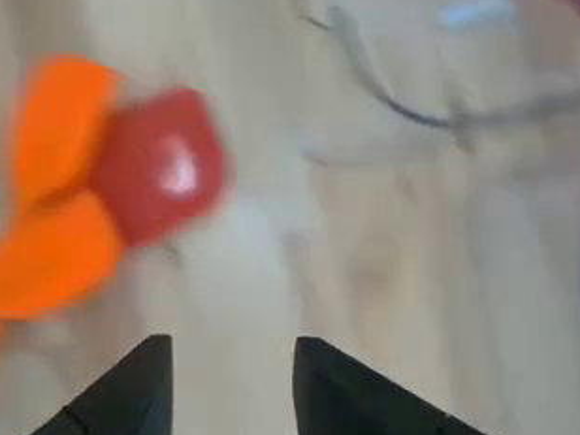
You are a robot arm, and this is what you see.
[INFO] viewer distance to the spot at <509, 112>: 34cm
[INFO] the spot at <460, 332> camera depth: 31cm
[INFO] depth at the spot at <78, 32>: 29cm
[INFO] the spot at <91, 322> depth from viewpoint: 27cm
